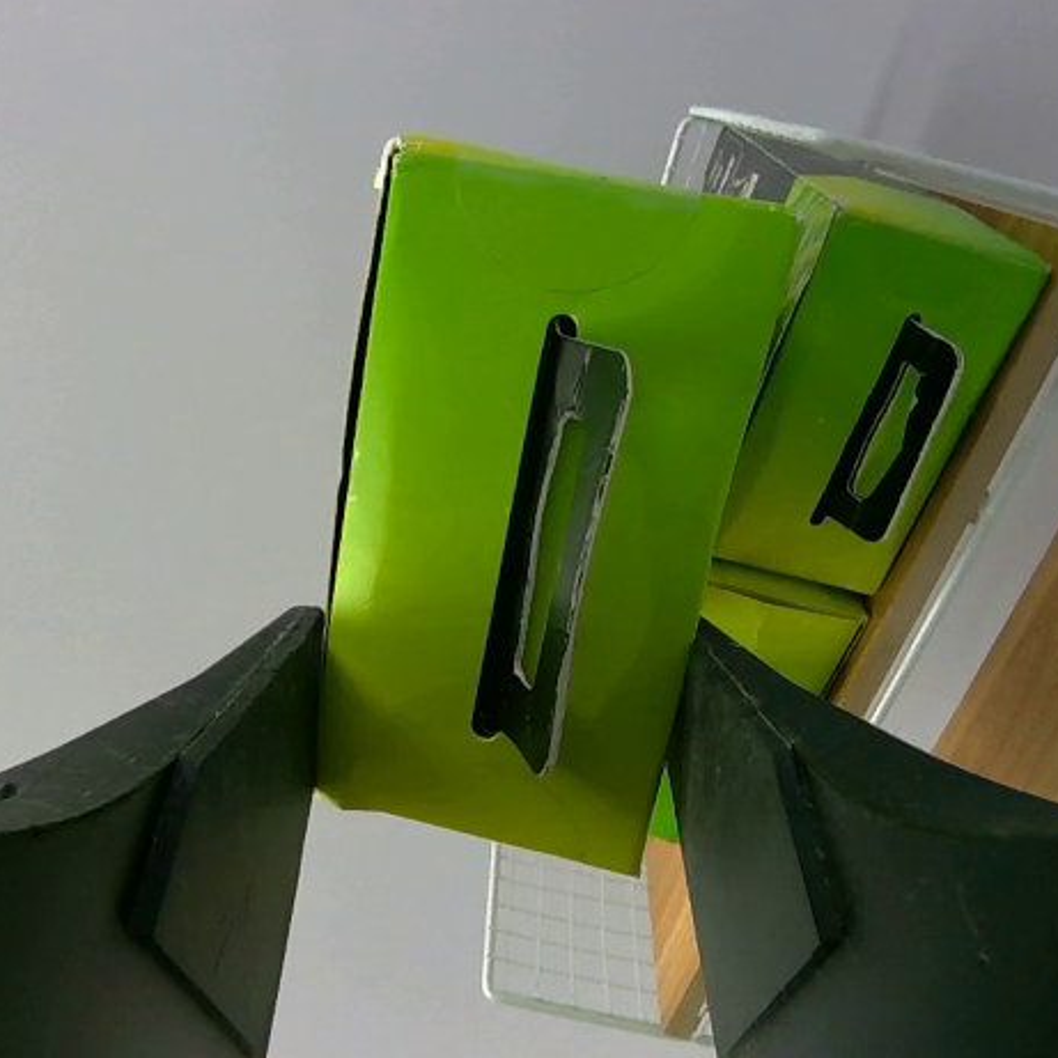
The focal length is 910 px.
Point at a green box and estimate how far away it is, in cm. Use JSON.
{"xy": [496, 244], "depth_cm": 11.1}
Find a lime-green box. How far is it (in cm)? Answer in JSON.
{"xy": [799, 623], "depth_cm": 25.0}
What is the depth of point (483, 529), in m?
0.12
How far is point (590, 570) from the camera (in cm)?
11.9
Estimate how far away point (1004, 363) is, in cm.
21.7
